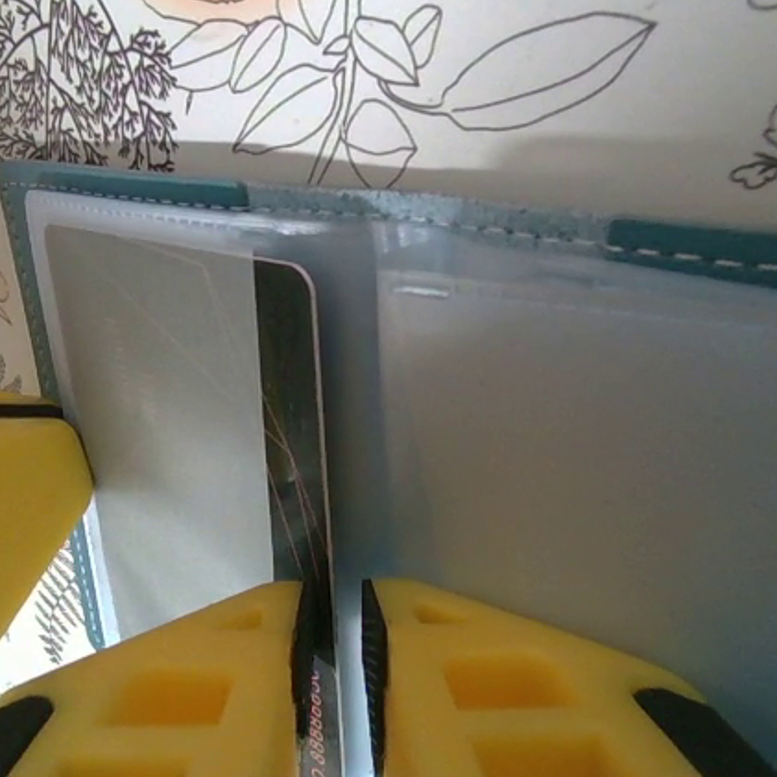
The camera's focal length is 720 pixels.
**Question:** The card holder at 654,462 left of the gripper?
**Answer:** Nope

